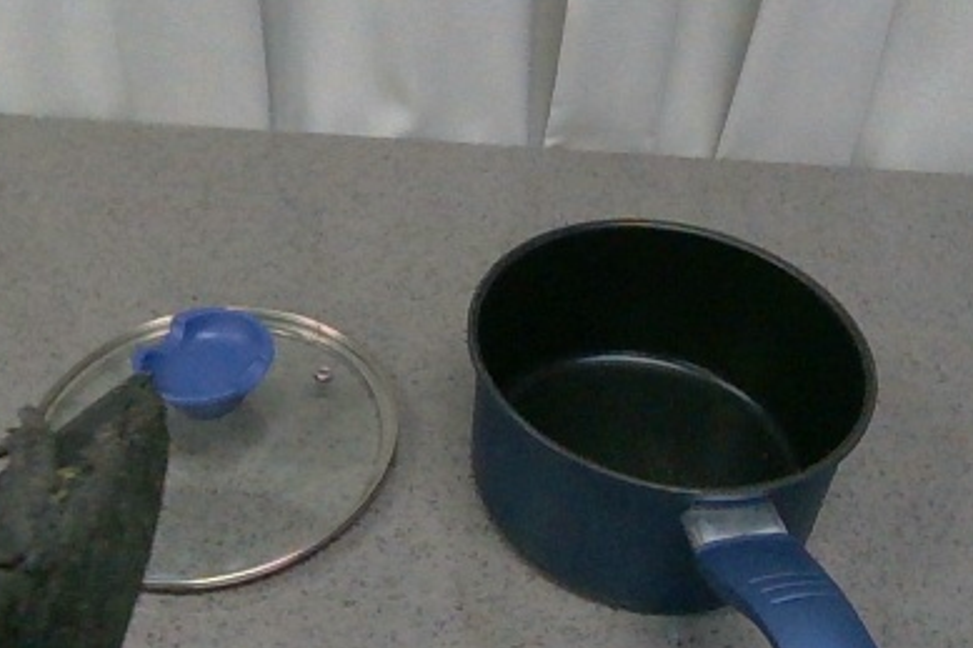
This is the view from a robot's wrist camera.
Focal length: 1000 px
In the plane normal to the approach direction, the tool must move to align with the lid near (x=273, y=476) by 11 cm left and 25 cm down.
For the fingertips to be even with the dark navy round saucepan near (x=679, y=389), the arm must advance 32 cm.
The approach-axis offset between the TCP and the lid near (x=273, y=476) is 26 cm.
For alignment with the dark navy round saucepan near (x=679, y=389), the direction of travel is right.
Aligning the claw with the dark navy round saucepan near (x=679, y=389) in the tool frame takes 9 cm right and 25 cm down.
